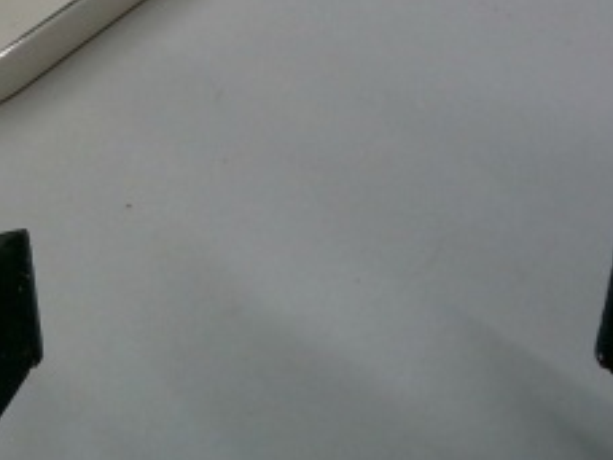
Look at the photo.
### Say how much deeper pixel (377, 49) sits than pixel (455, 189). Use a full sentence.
Along the optical axis, pixel (377, 49) is offset behind pixel (455, 189) by 2.9 cm.

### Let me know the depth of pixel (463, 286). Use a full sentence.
The estimated depth of pixel (463, 286) from the camera is 13.0 cm.

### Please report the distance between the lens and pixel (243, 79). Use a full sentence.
The range from the camera to pixel (243, 79) is 17.1 cm.

